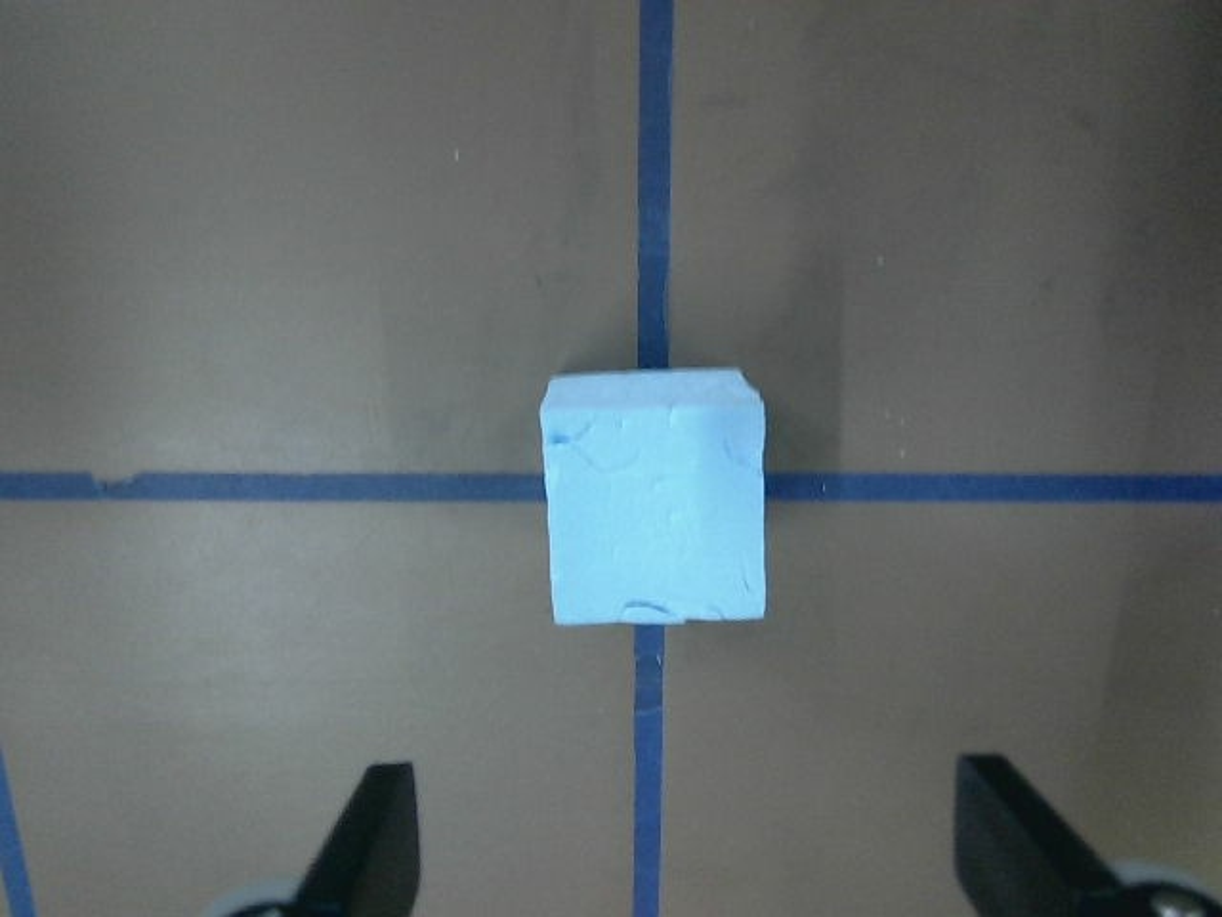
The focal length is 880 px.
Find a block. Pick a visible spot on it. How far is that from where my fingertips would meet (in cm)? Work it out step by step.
Where the fingertips would meet: at (682, 784), depth ≈ 16.0 cm
Block: at (652, 453), depth ≈ 23.7 cm
Forward = object depth - fingertip depth = 23.7 - 16.0 = 7.7 cm
Right of the fingertips ≈ -0.3 cm
Down from the fingertips ≈ -6.0 cm
Total distance = sqrt(forward^2 + right^2 + down^2) = sqrt(7.7^2 + (-0.3)^2 + (-6.0)^2) = 9.8 cm
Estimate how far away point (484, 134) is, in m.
0.272
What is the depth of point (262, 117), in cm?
27.1
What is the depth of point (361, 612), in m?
0.313
